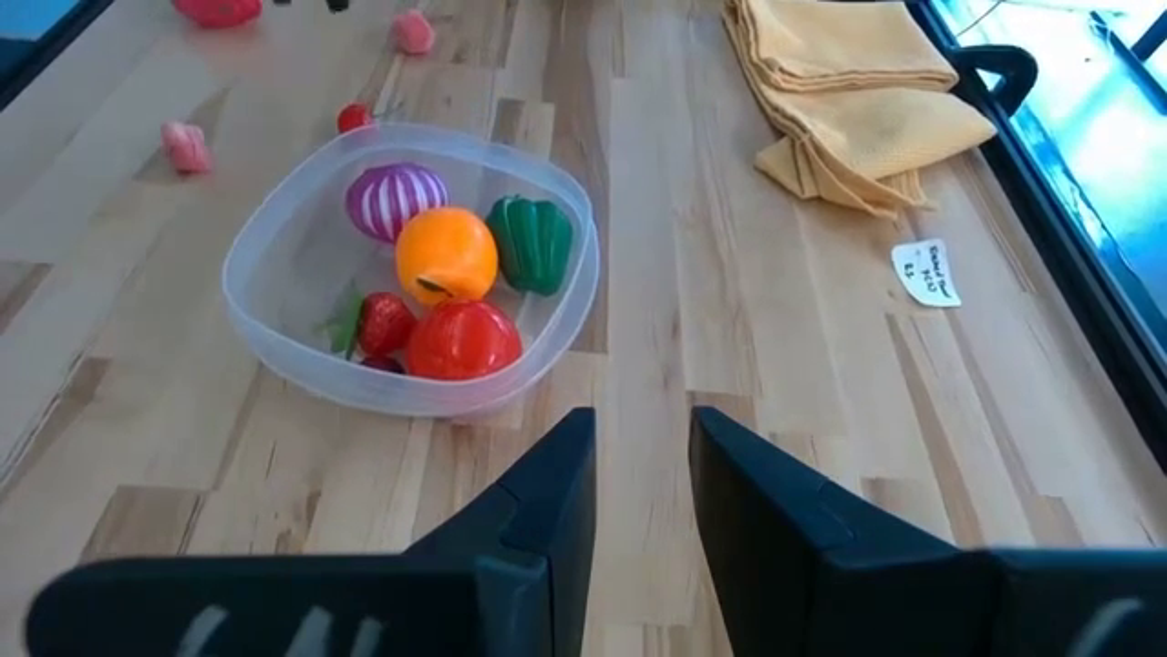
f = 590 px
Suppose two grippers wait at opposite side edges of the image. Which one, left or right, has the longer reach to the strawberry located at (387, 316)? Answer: Right.
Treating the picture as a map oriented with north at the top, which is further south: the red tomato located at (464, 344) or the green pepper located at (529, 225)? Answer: The red tomato.
